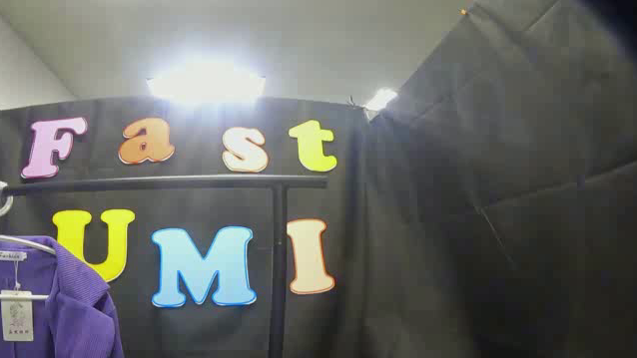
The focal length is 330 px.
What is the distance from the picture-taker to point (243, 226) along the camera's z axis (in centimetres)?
109.6

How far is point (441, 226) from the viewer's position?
911 millimetres

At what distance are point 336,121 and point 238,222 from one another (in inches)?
28.54

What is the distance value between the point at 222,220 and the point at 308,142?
54.4cm

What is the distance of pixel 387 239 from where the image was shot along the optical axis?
1136 mm

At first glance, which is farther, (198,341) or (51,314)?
(198,341)

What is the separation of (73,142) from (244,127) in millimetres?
738

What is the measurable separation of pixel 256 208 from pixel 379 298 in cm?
57.6

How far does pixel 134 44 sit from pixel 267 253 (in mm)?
2388

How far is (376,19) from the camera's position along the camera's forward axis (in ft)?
7.880

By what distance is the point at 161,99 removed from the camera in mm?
1263

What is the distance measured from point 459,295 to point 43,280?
0.931 meters

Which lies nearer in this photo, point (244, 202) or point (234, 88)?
point (244, 202)

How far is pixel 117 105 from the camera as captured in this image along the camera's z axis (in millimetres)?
1185

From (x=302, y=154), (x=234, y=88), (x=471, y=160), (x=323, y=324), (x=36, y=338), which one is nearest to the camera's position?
(x=36, y=338)

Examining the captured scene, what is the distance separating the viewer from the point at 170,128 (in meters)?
1.213

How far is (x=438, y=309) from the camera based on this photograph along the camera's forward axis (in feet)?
2.660

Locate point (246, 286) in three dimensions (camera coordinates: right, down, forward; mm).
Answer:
(-230, 406, 988)

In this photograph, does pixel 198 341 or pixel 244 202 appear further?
pixel 244 202

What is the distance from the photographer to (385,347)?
87.2 centimetres

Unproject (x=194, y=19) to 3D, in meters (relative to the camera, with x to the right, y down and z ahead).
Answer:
(-0.818, -1.500, 2.144)

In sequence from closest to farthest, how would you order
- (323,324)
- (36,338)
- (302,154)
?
(36,338) < (323,324) < (302,154)

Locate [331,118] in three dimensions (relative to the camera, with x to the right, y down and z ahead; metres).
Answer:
(0.077, -0.320, 1.484)
